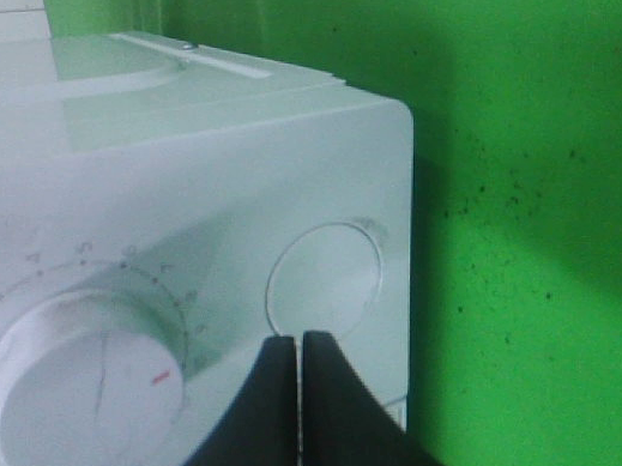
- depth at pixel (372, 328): 0.17 meters
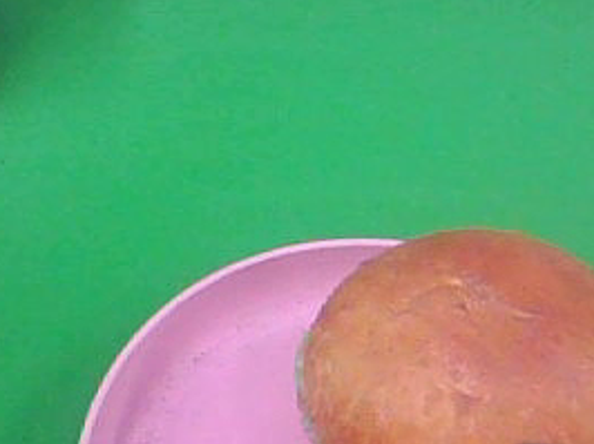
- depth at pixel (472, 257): 0.34 meters
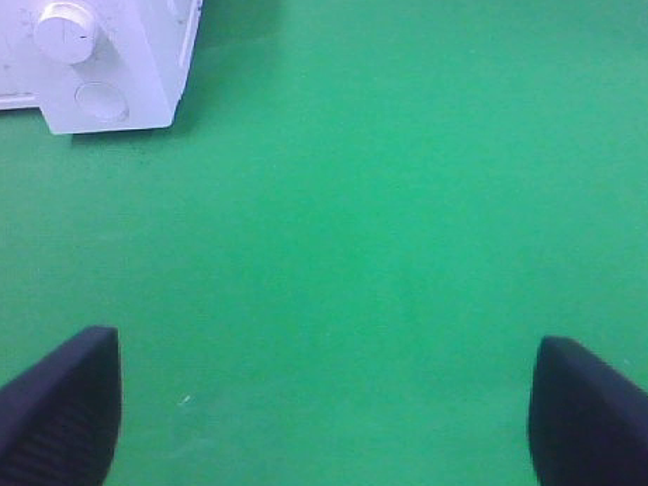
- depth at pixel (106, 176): 0.52 meters
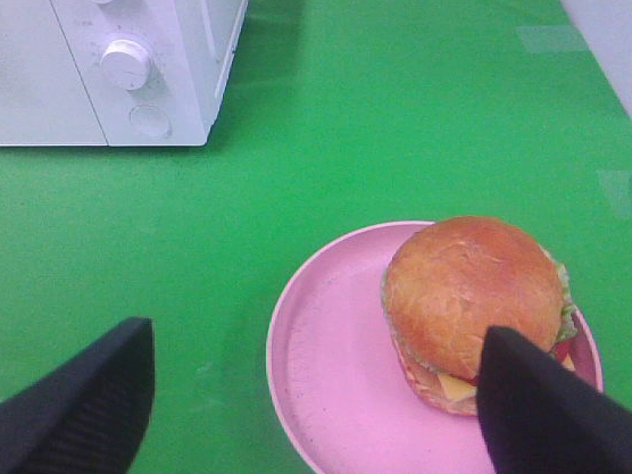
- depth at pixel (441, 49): 0.64 meters
